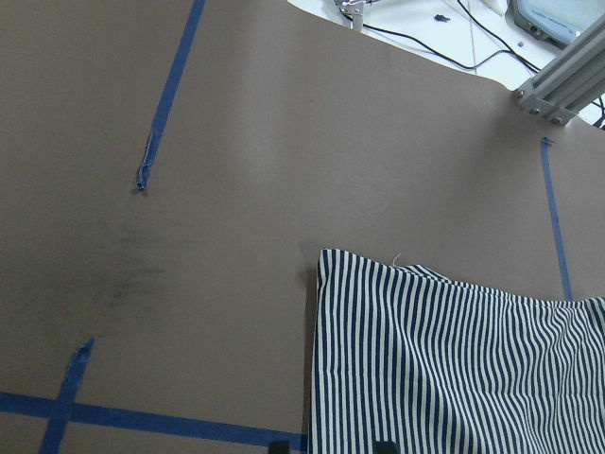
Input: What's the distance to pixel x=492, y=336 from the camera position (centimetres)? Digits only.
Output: 36.9
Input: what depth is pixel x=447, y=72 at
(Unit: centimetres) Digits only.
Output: 49.4
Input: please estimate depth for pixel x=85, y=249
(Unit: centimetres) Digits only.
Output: 28.9
